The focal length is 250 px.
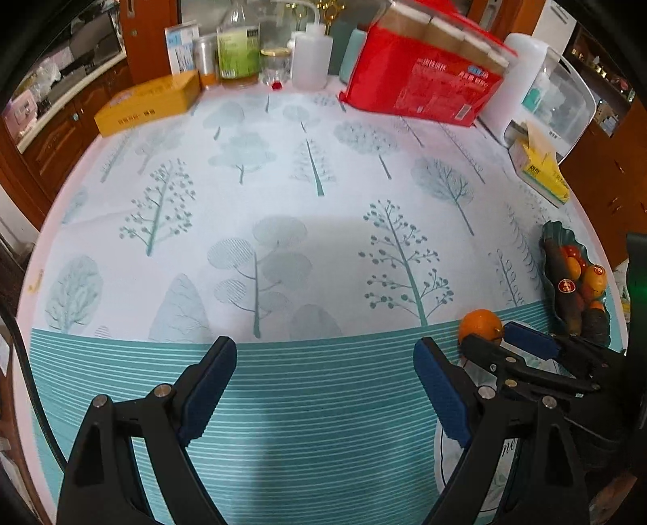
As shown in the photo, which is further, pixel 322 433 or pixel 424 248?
pixel 424 248

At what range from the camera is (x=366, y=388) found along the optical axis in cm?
15.5

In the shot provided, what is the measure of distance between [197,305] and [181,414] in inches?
4.53

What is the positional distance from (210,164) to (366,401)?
26.3 cm

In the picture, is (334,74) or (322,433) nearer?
(322,433)

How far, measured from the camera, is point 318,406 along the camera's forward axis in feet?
0.481

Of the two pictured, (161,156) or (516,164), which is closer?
(161,156)

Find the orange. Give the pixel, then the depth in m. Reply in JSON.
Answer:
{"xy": [478, 325], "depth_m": 0.157}

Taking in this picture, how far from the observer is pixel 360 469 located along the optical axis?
5.06 inches

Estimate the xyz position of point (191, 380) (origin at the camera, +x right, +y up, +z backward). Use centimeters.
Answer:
(-4.8, -3.9, -7.6)

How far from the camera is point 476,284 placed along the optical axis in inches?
8.06

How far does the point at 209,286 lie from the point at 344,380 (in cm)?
11.8

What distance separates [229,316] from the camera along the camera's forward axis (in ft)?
0.541

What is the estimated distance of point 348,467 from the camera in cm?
12.9

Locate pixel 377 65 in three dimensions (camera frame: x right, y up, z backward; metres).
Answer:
(0.073, 0.276, -0.237)

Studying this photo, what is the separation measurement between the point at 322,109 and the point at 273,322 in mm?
308

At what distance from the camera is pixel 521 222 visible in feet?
0.867

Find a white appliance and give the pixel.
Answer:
(538,84)

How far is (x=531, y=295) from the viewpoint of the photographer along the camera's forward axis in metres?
0.211
